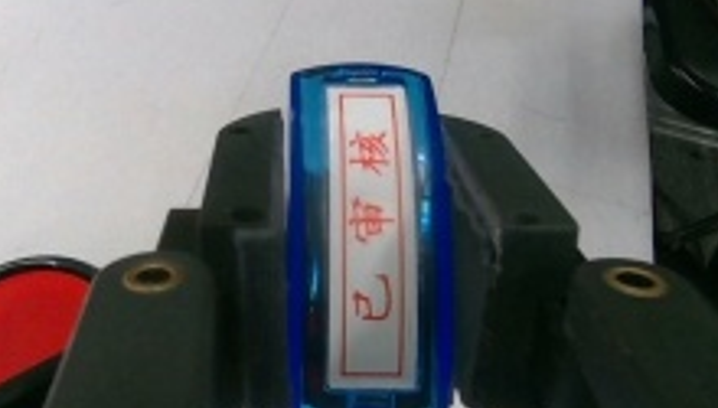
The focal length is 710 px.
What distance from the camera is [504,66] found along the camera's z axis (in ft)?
1.273

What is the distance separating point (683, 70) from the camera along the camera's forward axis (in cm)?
81.9

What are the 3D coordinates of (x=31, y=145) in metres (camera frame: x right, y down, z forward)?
(-0.144, -0.026, 0.303)

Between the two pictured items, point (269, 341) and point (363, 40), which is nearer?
point (269, 341)

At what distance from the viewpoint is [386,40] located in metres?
0.388

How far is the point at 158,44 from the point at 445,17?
0.160 m

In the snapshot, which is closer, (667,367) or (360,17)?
(667,367)

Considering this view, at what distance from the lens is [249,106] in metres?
0.339

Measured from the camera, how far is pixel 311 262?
0.088 m

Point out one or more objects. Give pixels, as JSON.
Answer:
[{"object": "blue stamp", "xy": [367, 249]}]

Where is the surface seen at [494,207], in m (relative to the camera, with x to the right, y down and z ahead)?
(0.016, 0.000, 0.089)

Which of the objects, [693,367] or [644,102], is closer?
[693,367]

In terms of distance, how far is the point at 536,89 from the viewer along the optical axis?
1.247ft

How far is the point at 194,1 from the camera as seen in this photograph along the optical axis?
384 millimetres

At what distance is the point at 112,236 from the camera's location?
0.279 meters

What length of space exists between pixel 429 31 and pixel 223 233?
0.336 m

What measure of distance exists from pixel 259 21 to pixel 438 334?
32.0 centimetres

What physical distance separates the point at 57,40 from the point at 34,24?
0.68 inches
